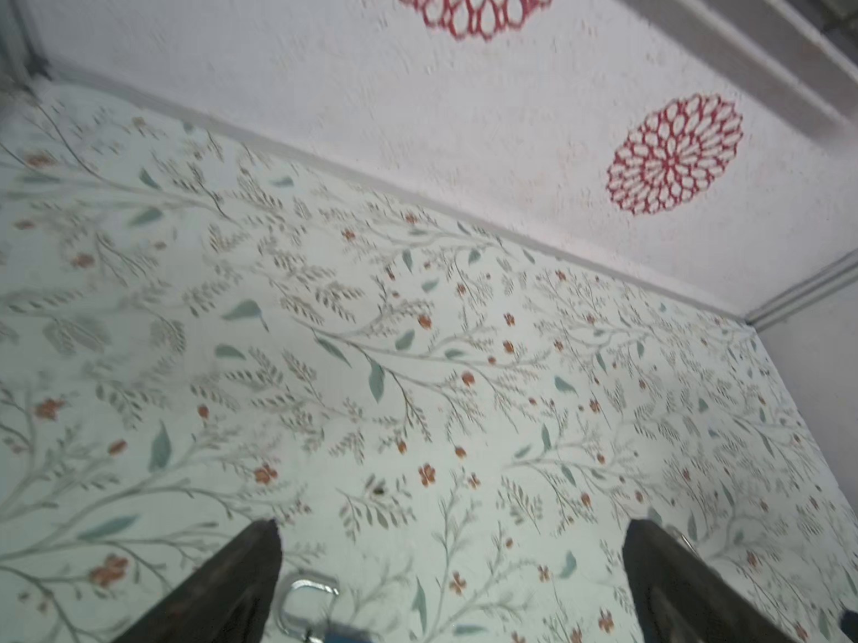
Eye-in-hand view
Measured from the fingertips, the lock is 22 centimetres away.
